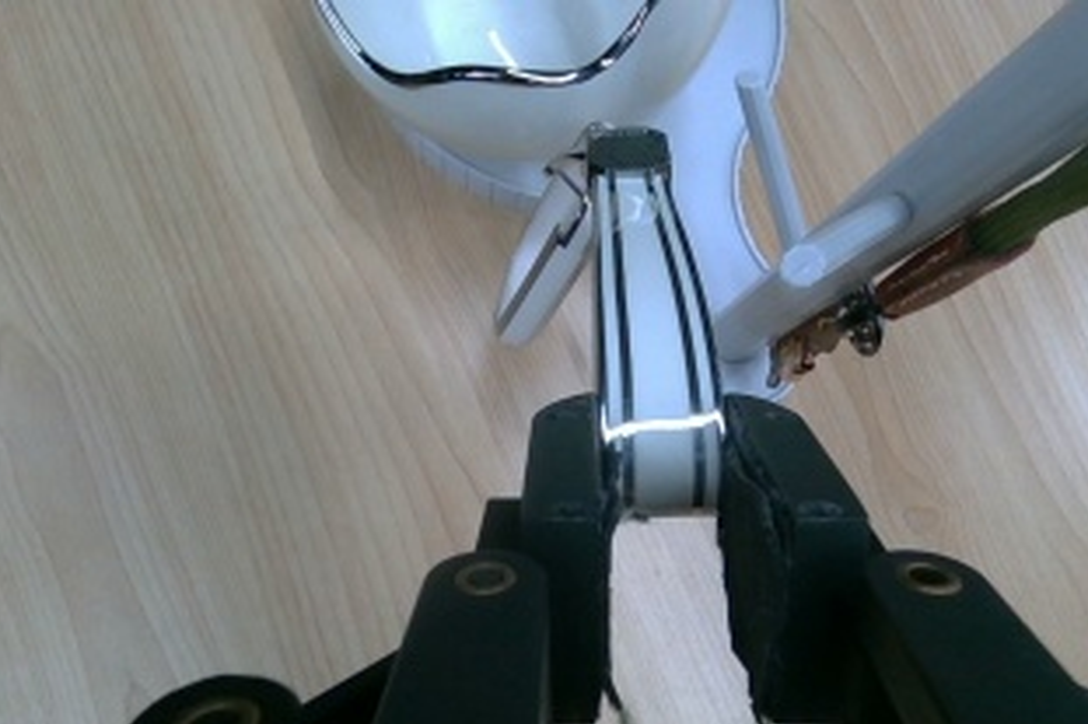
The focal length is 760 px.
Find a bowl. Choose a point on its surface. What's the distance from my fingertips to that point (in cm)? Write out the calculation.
Where the fingertips would meet: at (660, 463), depth ~ 11.2 cm
Bowl: at (495, 75), depth ~ 20.0 cm
Forward = object depth - fingertip depth = 20.0 - 11.2 = 8.8 cm
Right of the fingertips ~ -3.7 cm
Down from the fingertips ~ -9.7 cm
Total distance = sqrt(forward**2 + right**2 + down**2) = sqrt(8.8**2 + (-3.7)**2 + (-9.7)**2) = 13.6 cm
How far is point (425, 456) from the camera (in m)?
0.27
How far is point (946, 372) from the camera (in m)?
0.31
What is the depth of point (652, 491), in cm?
9.9
